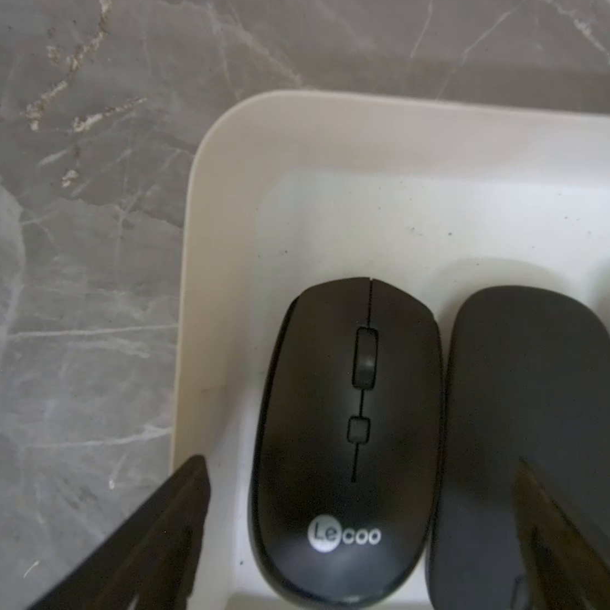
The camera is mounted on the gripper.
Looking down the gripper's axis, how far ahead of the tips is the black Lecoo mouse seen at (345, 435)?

0.014 m

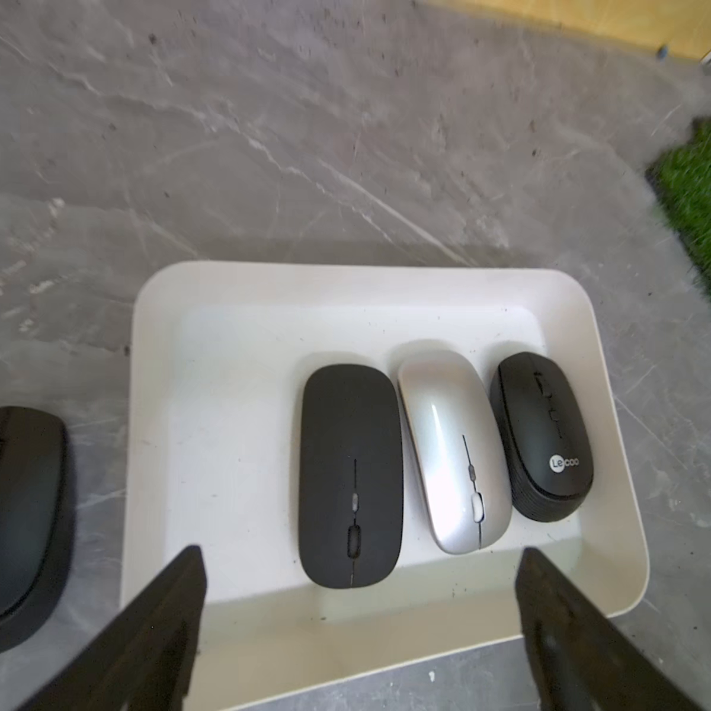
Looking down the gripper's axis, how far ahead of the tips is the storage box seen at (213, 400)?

0.129 m

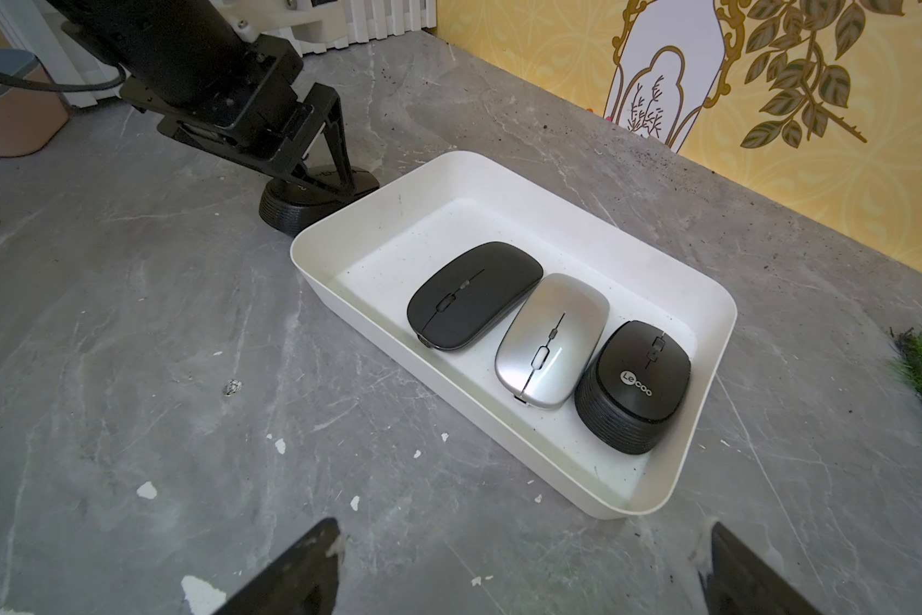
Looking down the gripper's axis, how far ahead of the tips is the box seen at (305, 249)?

0.190 m

